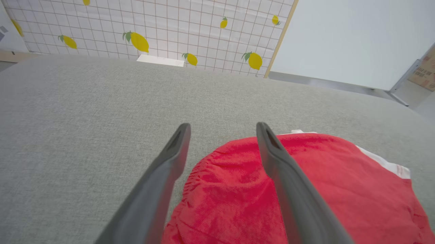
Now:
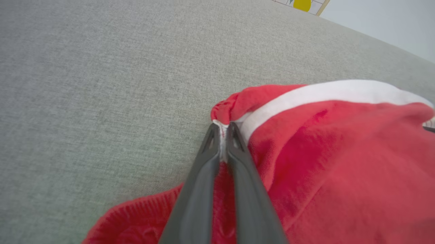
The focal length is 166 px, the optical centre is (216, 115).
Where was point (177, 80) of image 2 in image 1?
[143, 148]
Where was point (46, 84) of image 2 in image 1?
[52, 164]
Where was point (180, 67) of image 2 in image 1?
[145, 139]
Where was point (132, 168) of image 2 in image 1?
[111, 214]
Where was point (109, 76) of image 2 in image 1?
[95, 152]
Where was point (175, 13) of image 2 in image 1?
[143, 99]
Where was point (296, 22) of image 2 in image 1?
[233, 88]
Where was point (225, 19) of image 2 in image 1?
[179, 97]
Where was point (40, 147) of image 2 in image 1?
[49, 208]
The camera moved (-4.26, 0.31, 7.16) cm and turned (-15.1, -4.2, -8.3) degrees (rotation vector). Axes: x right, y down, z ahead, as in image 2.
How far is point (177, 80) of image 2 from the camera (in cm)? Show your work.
Same point in image 1: (143, 148)
Lens distortion: small
With the camera's turn undone = (143, 148) rotated by (15.1, 4.2, 8.3) degrees = (157, 94)
Parallax in x = 157 − 177 = -20 px
Pixels from centre = 157 − 216 = -59 px
Depth = (focal length × move right − pixels from centre × move ahead) / parallax = (166 × (-4.26) − (-59) × 7.16) / (-20) = (-707.16 − (-422.44)) / (-20) = -284.72 / (-20) = 14.2 cm
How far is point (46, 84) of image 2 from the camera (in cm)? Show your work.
Same point in image 1: (52, 164)
Lens distortion: too large to triangulate
Depth ≈ 11.2 cm
